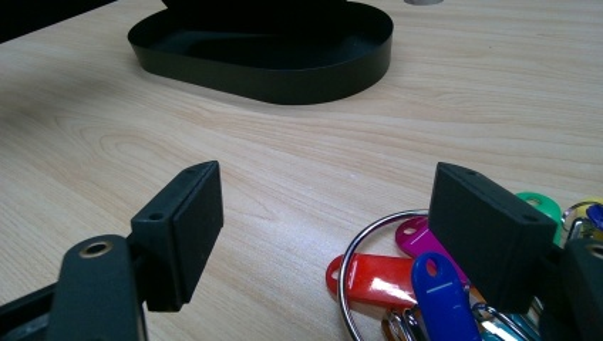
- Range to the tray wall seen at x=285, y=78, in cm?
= 23.4
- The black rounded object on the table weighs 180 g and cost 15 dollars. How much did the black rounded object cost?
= It cost 15 dollars.
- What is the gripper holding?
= nothing
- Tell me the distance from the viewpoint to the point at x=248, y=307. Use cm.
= 13.6
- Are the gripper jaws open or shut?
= open
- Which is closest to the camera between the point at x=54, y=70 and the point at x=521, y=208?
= point at x=521, y=208
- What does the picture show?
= A black two-fingered gripper is over a light wood-grain table with a metal ring and colourful plastic tags at the lower right and a black rounded tray-like object at the back.
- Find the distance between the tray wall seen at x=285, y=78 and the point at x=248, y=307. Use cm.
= 16.3
